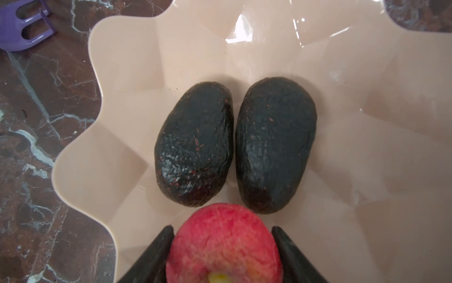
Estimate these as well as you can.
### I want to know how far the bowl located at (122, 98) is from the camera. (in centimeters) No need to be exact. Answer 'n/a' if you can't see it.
roughly 13 cm

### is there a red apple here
yes

